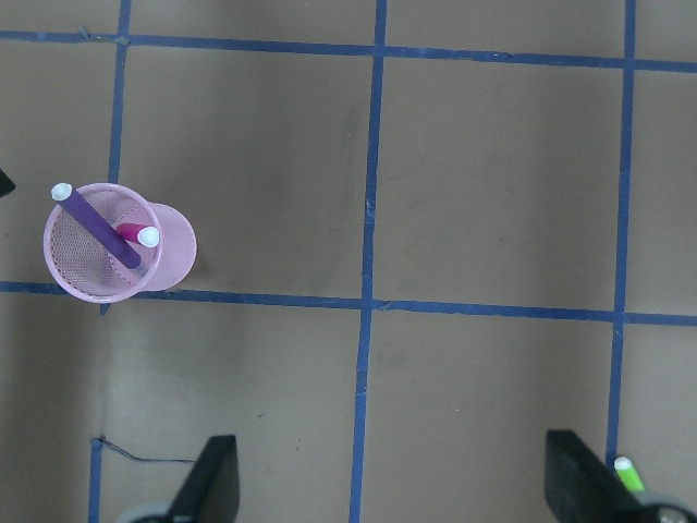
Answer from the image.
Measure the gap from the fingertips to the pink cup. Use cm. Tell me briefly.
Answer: From the end effector fingertips to the pink cup it is 35.5 cm.
